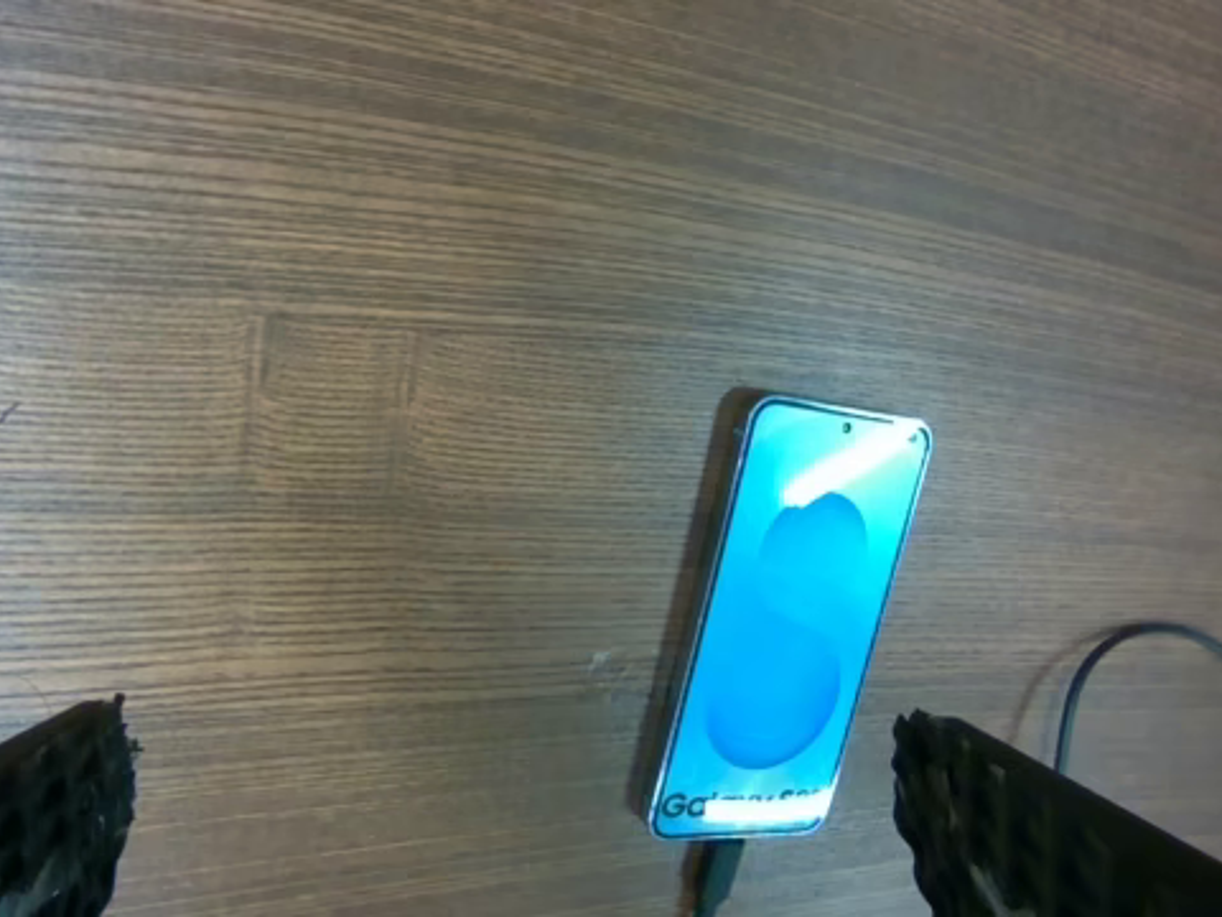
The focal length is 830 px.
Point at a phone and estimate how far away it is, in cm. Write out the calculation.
Pixel: (821, 492)
Opposite edges: (740, 837), (840, 407)
Size in pixels = √((840 − 740)² + (837 − 407)²) = 441 px
Actual size ≈ 14.5 cm
Depth = focal length × actual size / size in pixels = 830 × 14.5 / 441 = 27.3 cm
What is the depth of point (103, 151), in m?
0.18
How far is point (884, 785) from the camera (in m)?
0.30
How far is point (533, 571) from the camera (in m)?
0.23
